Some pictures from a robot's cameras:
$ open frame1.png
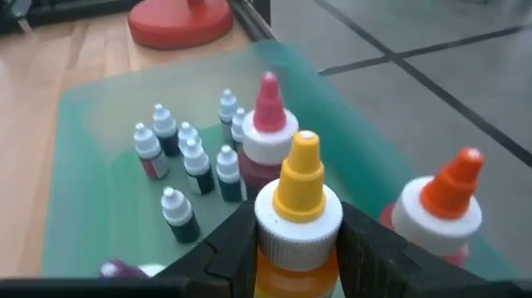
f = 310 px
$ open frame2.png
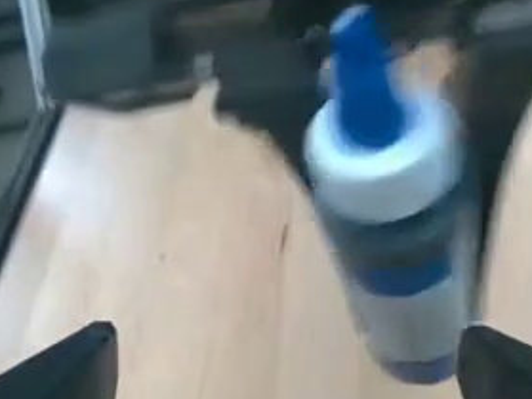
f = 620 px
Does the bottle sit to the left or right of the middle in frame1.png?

Right

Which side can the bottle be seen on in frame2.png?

Right

